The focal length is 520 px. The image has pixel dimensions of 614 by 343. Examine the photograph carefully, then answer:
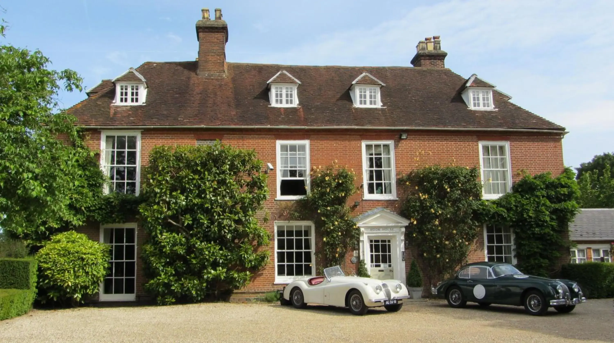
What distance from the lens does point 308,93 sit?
1991 cm

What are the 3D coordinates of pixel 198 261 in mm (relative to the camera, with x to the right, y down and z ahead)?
(-3227, 2691, 15539)

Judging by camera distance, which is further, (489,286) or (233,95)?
(233,95)

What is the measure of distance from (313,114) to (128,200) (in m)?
6.92

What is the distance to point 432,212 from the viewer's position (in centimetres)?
1741

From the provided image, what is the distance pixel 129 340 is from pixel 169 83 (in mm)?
11917

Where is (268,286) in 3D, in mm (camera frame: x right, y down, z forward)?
(-1255, 3771, 17062)

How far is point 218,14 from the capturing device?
814 inches

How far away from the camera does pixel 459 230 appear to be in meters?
17.5

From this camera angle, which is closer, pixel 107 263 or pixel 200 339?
pixel 200 339

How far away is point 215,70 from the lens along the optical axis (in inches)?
795

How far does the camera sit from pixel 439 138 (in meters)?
18.6

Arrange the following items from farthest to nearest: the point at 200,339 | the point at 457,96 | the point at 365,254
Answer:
1. the point at 457,96
2. the point at 365,254
3. the point at 200,339

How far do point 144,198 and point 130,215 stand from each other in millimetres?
885

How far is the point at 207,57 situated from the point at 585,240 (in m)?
18.8

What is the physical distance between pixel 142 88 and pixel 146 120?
160 centimetres

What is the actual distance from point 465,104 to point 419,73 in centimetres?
284

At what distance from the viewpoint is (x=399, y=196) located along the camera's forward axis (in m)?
18.0

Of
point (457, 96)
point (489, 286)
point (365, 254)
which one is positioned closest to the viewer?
point (489, 286)

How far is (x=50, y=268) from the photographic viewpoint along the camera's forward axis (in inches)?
584

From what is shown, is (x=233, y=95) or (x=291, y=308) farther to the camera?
(x=233, y=95)

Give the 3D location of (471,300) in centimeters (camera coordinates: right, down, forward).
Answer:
(440, 345, 1399)

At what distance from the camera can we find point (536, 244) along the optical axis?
17656 mm
